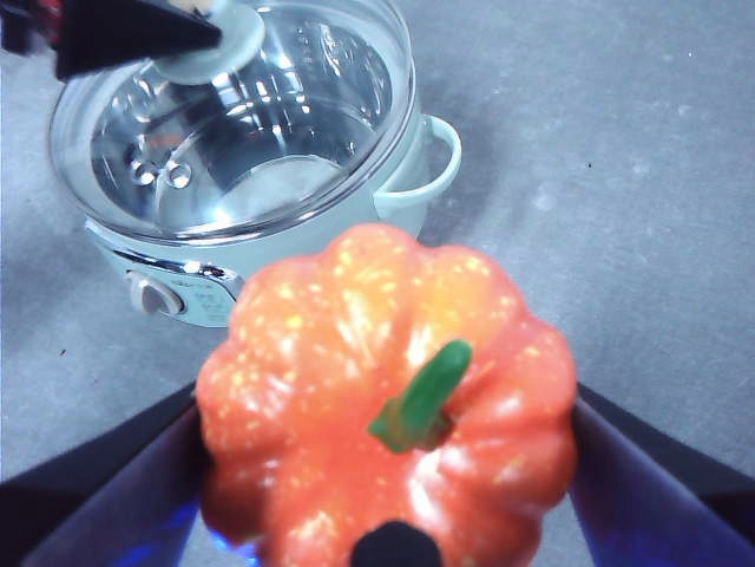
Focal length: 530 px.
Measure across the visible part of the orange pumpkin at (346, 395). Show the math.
Real size ~ 6.6 cm
Edges: (197, 395), (575, 395)
Apparent size = 575 - 197 = 378 px
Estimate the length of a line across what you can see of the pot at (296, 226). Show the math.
Real size ~ 23.2 cm
Edges: (85, 224), (414, 68)
Apparent size = sqrt((414 - 85)**2 + (224 - 68)**2) = 364 px
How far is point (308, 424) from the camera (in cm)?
8.4
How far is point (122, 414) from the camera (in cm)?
39.5
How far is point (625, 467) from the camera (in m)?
0.080
